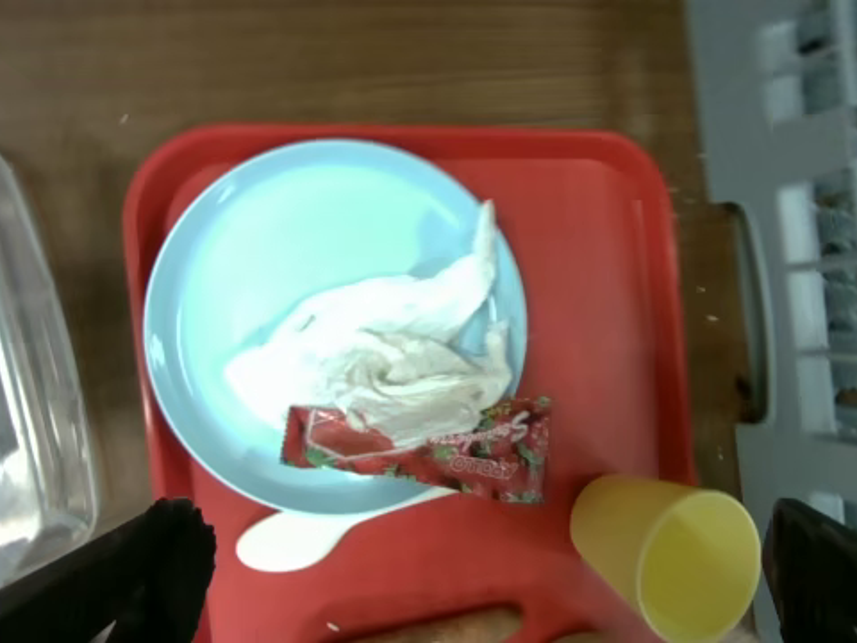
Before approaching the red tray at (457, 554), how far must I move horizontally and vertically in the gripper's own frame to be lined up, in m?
Left by 0.016 metres; down by 0.187 metres.
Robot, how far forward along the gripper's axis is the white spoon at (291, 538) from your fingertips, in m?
0.141 metres.
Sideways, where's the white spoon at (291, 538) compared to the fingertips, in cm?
Left by 9.7 centimetres.
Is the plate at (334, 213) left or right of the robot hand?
Left.
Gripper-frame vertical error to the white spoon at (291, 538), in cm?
Down by 15.1 centimetres.
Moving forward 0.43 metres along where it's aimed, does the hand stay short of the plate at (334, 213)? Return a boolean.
False
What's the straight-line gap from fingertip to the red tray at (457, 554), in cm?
25.0 centimetres.
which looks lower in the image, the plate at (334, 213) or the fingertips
The fingertips.
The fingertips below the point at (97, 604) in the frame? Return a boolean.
False.
